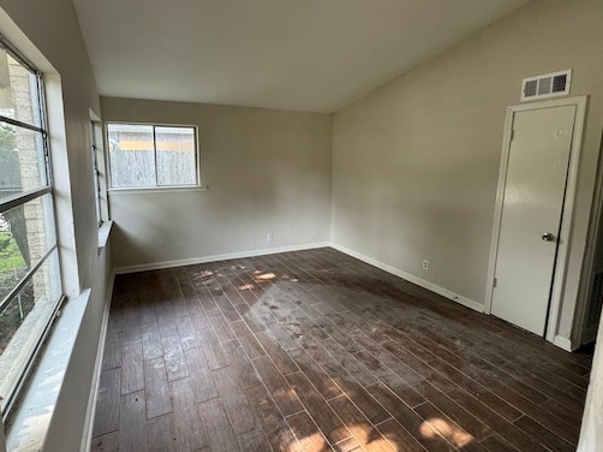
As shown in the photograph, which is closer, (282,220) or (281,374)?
(281,374)

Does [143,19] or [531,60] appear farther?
[531,60]

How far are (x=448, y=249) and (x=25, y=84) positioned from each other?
3934mm

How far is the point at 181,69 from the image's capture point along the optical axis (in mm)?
3104

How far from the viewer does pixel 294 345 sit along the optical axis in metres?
2.73

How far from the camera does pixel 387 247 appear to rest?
4597 millimetres

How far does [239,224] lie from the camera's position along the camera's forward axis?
4921 millimetres

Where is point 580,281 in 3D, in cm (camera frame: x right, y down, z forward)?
(223, 43, 278)

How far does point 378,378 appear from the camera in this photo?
7.84 feet

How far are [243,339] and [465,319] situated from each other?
218 cm

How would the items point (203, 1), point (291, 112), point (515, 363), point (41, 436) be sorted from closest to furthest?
point (41, 436) < point (203, 1) < point (515, 363) < point (291, 112)

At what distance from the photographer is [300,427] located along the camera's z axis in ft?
6.30

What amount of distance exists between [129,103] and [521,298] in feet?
16.1

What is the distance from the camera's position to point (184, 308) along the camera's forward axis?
3.30 metres

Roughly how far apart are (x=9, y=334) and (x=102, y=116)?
3.49 meters

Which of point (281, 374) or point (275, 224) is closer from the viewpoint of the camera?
point (281, 374)

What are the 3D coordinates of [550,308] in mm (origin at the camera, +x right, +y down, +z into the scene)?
(2116, 688, 2956)

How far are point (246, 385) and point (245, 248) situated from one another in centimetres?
297

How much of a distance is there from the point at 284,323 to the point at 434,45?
10.8ft

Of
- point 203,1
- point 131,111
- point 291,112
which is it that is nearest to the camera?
point 203,1

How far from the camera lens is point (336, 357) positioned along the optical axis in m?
2.60

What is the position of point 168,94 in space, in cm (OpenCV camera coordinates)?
(-173, -171, 379)

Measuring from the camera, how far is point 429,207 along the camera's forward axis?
3.92 metres
